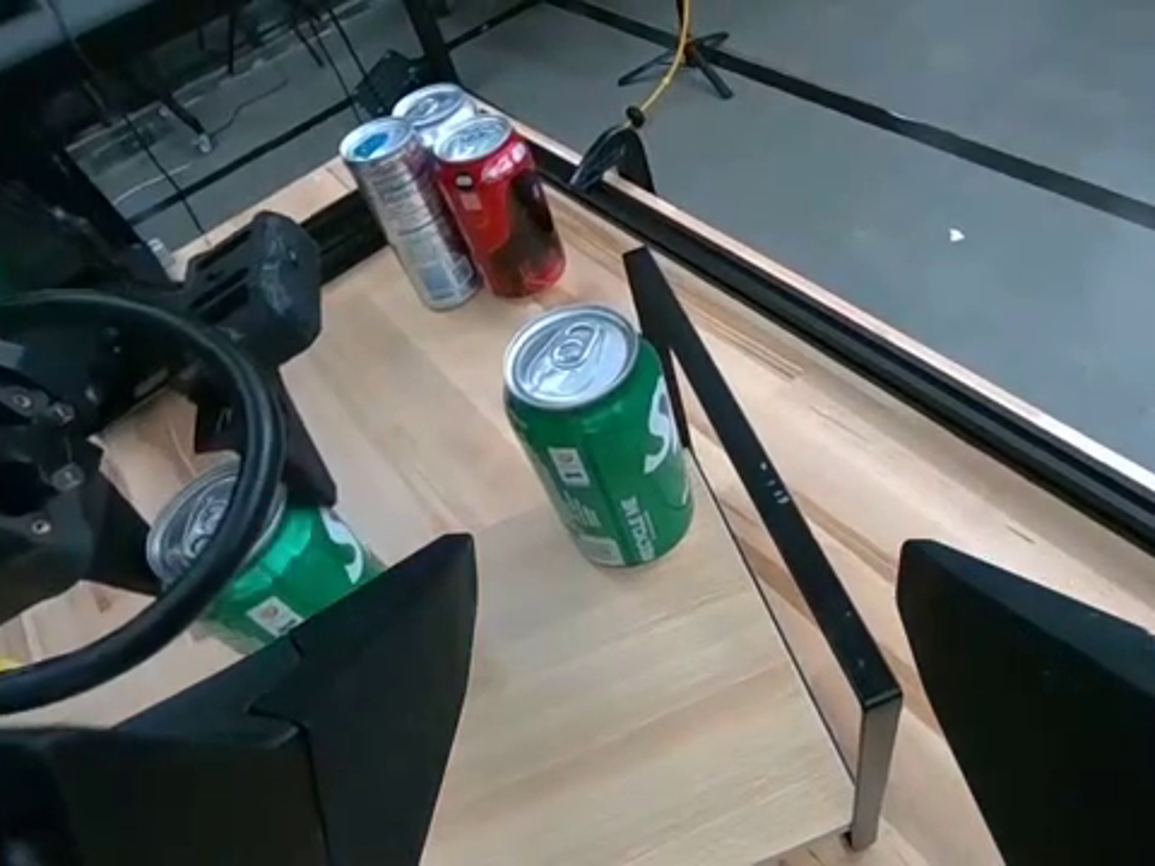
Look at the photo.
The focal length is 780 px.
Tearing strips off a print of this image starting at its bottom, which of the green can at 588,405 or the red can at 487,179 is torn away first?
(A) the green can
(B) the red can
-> A
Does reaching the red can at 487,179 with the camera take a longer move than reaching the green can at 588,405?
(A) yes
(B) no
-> A
